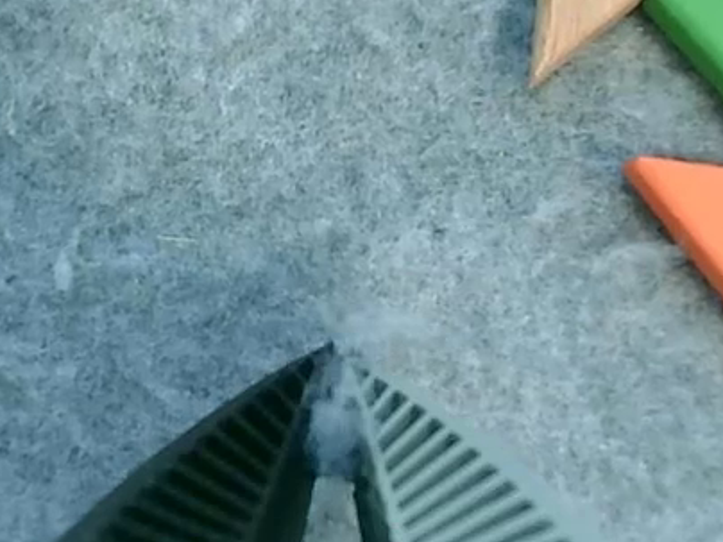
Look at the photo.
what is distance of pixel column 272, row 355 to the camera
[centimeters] 13.6
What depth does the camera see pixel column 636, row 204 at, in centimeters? 13.1
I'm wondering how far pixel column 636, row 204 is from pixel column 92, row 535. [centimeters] 9.3
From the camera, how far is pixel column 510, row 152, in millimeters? 133
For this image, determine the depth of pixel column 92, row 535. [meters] 0.089
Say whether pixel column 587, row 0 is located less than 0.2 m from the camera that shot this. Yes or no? yes
